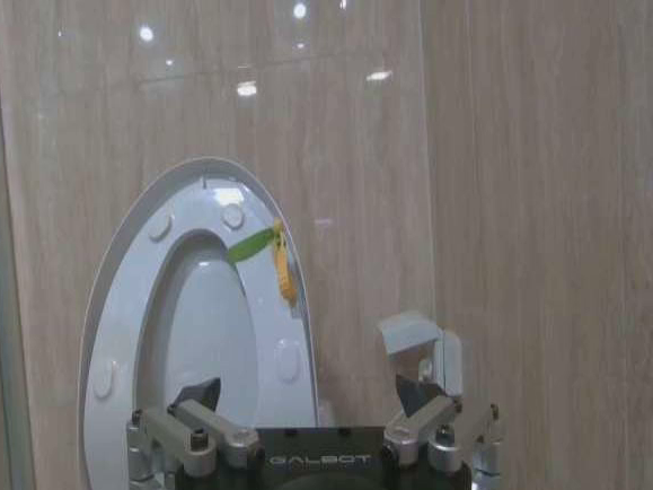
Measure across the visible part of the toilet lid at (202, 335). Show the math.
Actual size ≈ 38.2 cm
Edges: (82, 346), (308, 326)
Size in the image = √((308 − 82)² + (346 − 326)²) = 227 px
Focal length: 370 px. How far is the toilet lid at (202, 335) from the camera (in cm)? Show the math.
Distance = focal length × actual size ÷ size in the image = 370 × 38.2 ÷ 227 = 62.3 cm
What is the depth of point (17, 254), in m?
0.934
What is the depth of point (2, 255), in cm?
92.4
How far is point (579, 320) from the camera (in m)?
0.404
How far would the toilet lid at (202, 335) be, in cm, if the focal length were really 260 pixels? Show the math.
Distance = focal length × actual size ÷ size in the image = 260 × 38.2 ÷ 227 = 43.8 cm
